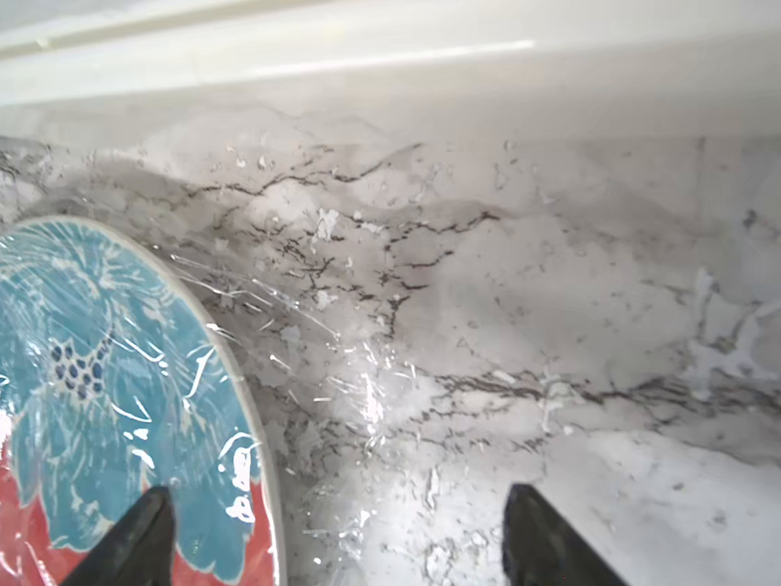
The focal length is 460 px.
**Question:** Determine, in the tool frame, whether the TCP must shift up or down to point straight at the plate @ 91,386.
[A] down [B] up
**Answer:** [A]

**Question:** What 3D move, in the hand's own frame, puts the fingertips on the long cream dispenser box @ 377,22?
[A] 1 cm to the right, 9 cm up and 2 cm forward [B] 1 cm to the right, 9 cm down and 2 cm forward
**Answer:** [A]

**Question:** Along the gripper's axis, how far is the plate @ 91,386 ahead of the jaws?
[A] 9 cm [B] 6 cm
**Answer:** [A]

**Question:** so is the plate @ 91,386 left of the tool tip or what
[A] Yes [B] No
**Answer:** [A]

